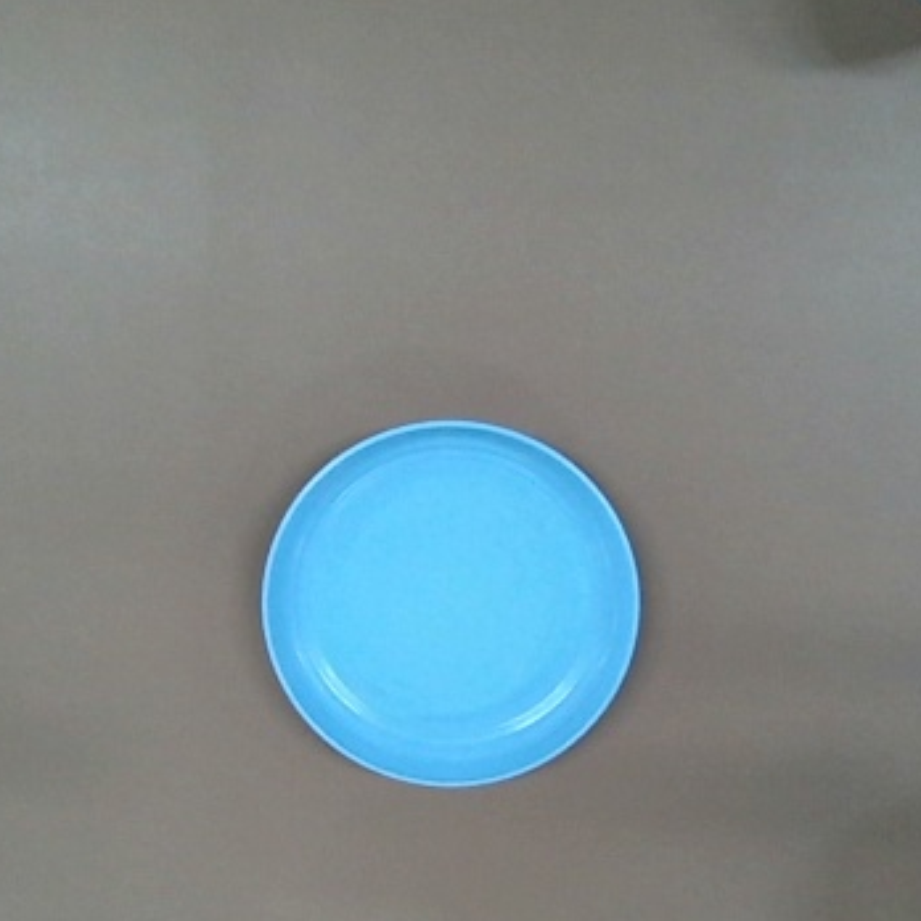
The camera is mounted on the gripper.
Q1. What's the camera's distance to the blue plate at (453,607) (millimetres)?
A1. ~563 millimetres

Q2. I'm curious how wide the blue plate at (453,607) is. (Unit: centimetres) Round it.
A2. ~20 centimetres

